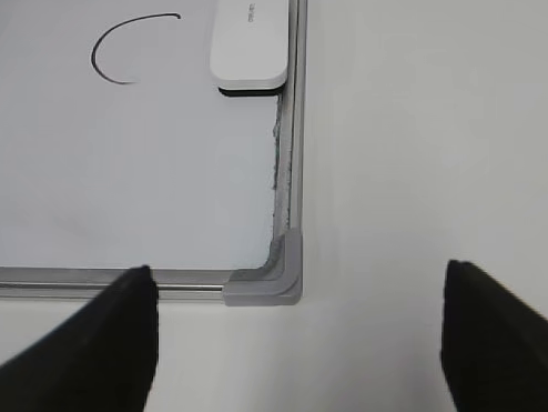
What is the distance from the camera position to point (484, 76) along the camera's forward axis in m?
0.434

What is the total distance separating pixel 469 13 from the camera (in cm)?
47.6

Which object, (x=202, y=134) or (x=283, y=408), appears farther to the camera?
(x=202, y=134)

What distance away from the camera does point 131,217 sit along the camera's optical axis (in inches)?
14.99

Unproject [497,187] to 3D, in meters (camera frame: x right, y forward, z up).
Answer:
(0.157, 0.376, 0.013)

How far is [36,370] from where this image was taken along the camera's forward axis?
8.1 centimetres

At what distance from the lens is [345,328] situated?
331 mm

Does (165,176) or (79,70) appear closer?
(165,176)

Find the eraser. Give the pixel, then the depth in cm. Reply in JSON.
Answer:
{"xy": [251, 32], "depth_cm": 45.0}

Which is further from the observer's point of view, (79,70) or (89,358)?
(79,70)

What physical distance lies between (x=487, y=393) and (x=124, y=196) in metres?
0.329

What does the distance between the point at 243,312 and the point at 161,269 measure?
2.37 inches

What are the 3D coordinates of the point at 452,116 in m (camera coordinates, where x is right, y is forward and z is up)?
(0.138, 0.415, 0.070)

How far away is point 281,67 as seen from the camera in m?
0.425

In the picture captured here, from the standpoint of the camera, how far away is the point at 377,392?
310 millimetres

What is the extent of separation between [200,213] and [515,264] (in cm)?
21.0

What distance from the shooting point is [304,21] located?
0.483m

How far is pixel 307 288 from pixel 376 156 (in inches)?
4.59
